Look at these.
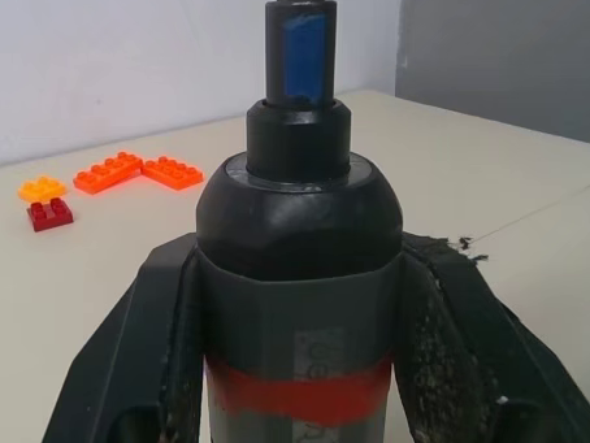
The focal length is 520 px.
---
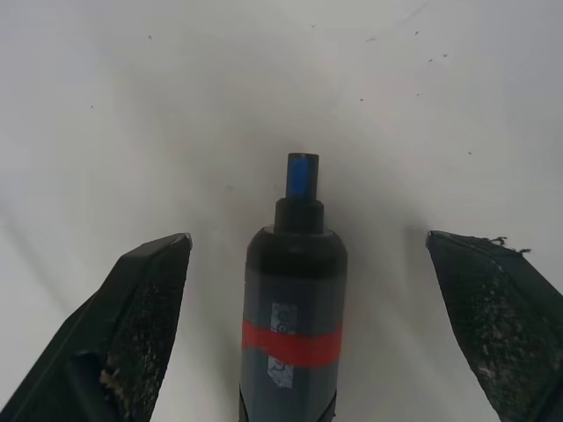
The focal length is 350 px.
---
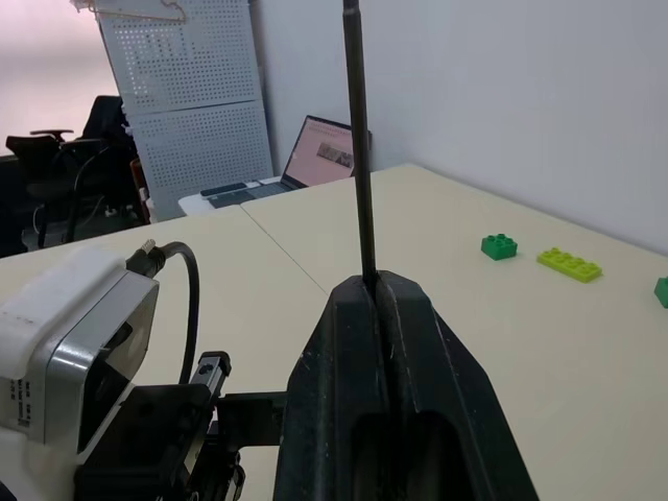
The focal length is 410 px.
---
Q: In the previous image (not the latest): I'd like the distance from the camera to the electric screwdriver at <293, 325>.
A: 93 mm
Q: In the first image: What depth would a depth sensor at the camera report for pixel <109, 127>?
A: 598 mm
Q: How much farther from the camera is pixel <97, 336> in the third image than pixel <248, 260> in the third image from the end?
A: 26 mm
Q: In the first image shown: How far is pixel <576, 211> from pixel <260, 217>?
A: 436 mm
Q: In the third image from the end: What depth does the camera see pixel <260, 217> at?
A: 74 mm
